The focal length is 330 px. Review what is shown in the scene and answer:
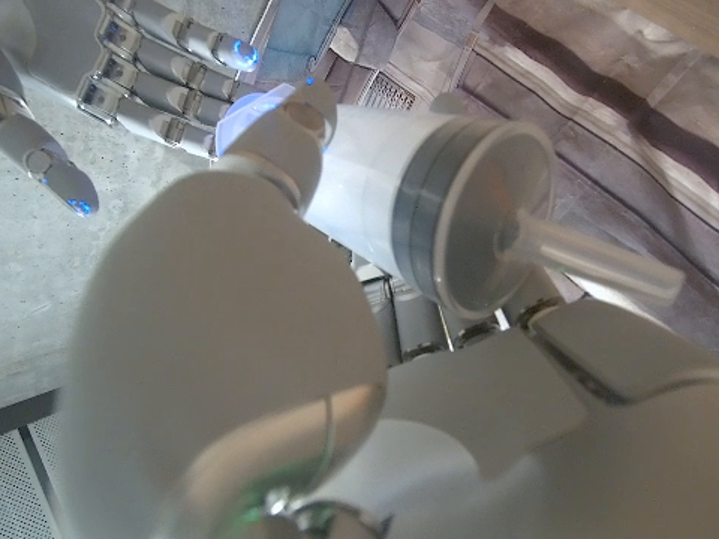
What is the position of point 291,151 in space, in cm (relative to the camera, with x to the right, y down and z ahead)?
(-1.7, -2.9, 9.3)

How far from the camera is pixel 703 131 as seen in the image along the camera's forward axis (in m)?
0.392

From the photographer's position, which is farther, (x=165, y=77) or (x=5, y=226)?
(x=5, y=226)

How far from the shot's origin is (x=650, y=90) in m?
0.423

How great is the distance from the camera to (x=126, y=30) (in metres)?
0.244

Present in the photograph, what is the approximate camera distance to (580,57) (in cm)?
46.6

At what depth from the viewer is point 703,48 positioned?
0.383 metres

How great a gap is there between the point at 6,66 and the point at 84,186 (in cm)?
7.5

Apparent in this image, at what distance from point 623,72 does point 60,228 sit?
1204 millimetres

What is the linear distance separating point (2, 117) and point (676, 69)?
0.676 metres

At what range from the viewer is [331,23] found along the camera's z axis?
809 mm

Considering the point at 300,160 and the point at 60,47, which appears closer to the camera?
the point at 300,160

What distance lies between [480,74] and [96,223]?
3.251ft

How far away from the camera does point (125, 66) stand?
9.69 inches

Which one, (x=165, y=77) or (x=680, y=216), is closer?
(x=165, y=77)

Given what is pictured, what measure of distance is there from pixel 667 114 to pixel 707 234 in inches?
6.37

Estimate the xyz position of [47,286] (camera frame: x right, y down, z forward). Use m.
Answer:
(-0.809, 0.043, 0.976)

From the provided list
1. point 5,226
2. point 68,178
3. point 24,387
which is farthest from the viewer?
point 24,387

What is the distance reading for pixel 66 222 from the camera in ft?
2.979

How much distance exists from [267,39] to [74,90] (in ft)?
2.428

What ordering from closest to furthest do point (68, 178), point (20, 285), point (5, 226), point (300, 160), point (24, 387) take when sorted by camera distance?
point (300, 160)
point (68, 178)
point (5, 226)
point (20, 285)
point (24, 387)

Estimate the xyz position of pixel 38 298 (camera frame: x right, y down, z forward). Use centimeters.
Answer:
(-83.7, 7.2, 98.2)

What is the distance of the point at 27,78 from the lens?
0.233 metres
